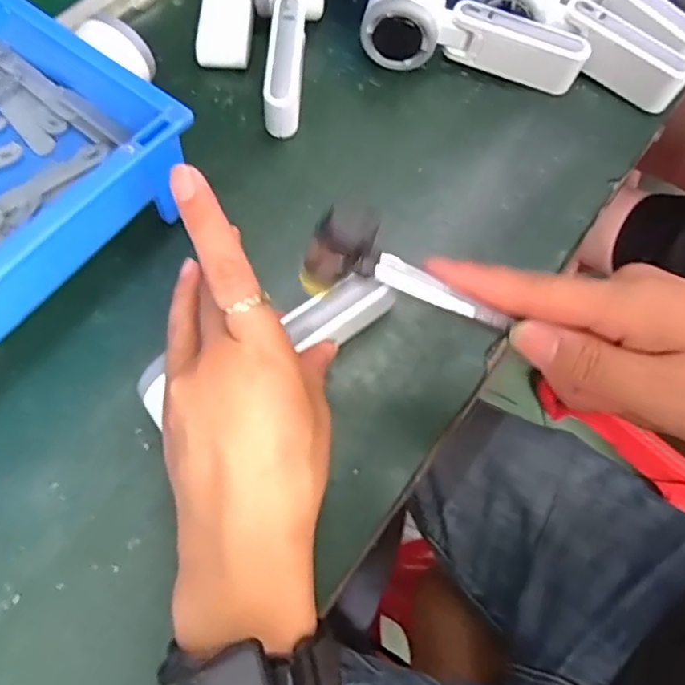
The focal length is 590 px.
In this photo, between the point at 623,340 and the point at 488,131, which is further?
the point at 488,131

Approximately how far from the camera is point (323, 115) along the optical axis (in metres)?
0.442

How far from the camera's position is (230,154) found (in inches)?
16.62

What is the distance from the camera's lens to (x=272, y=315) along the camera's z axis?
0.258 metres

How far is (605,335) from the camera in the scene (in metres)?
0.248

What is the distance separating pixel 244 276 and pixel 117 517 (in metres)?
0.170

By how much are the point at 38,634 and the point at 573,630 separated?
0.360 meters

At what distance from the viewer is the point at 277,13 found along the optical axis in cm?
42.1

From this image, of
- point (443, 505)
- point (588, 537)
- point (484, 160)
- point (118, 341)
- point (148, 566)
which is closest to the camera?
point (148, 566)

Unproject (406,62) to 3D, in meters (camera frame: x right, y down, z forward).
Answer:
(0.050, -0.223, 0.456)

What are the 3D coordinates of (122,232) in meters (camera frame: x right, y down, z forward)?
(-0.145, -0.073, 0.377)

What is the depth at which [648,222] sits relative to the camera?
682 millimetres

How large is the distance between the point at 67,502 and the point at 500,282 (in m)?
0.263

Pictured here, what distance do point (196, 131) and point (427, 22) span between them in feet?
0.620

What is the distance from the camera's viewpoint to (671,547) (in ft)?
1.537

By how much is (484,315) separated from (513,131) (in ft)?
0.789

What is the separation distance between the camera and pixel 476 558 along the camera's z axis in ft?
1.730

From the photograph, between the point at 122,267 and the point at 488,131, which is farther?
the point at 488,131

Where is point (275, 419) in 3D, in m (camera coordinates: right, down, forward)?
(-0.029, 0.033, 0.253)

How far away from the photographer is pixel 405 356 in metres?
0.374

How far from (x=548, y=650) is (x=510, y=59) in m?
0.440

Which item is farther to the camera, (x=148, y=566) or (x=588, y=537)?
(x=588, y=537)

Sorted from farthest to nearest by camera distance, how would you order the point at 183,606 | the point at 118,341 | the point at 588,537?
1. the point at 588,537
2. the point at 118,341
3. the point at 183,606
